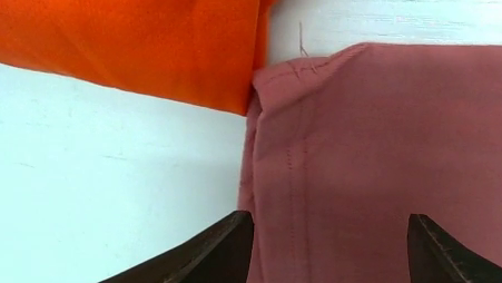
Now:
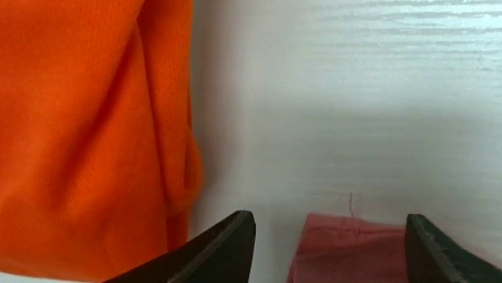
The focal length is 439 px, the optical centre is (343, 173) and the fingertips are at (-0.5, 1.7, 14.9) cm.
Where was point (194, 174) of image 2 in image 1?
out of view
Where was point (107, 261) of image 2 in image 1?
[191, 47]
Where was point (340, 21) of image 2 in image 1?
out of view
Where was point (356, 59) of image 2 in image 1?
out of view
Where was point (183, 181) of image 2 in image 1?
out of view
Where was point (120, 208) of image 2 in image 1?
out of view
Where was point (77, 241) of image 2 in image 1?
[165, 1]
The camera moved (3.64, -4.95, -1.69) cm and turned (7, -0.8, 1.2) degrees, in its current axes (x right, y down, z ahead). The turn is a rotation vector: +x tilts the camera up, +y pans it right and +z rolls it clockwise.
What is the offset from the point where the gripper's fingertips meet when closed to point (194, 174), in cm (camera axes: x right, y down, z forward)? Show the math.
Same point in image 1: out of view, so can't triangulate
Depth ≈ 15.0 cm
Right of the camera = (x − centre x) × depth / focal length = (194 − 343) × 15.0 / 439 = -5.1 cm
Down from the camera = (y − centre y) × depth / focal length = (174 − 173) × 15.0 / 439 = 0.0 cm
From the fingertips = (right, down, depth) − fingertips = (-5.1, 0.0, 15.0) − (-0.5, 1.7, 14.9) = (-4.6, -1.7, 0.1) cm
Between the fingers? maybe
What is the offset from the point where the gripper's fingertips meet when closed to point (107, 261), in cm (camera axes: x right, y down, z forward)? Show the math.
Same point in image 1: (191, 47)
Lens distortion: small
With the camera's turn undone = (191, 47) rotated by (-7, 0.8, -1.2) degrees = (200, 107)
Shift in y = 107 − 261 = -154 px
Pixels from centre = 107 − 173 = -66 px
Depth = (focal length × move down − pixels from centre × move ahead) / shift = (439 × (-4.95) − (-66) × (-1.69)) / (-154) = (-2173.05 − 111.54) / (-154) = -2284.59 / (-154) = 14.8 cm
Right of the camera = (x − centre x) × depth / focal length = (107 − 343) × 14.8 / 439 = -8.0 cm
Down from the camera = (y − centre y) × depth / focal length = (261 − 173) × 14.8 / 439 = 3.0 cm
From the fingertips = (right, down, depth) − fingertips = (-8.0, 3.0, 14.8) − (-0.5, 1.7, 14.9) = (-7.5, 1.3, -0.1) cm
Between the fingers? no
